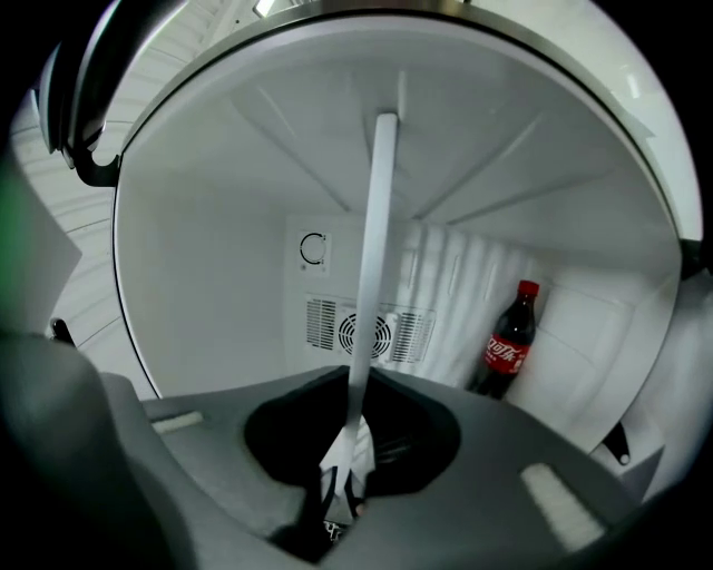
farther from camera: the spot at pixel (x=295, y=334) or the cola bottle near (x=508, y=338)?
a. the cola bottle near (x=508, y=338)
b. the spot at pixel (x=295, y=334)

b

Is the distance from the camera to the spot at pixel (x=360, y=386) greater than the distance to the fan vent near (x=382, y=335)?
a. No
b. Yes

a

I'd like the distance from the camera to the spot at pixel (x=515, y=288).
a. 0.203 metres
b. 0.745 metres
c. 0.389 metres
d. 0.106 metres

a

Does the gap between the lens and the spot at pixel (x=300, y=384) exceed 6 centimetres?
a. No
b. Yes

b

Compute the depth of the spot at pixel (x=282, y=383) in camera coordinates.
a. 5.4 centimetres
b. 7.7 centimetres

b

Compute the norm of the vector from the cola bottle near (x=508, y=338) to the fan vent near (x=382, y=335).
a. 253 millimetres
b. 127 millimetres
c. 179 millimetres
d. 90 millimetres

c

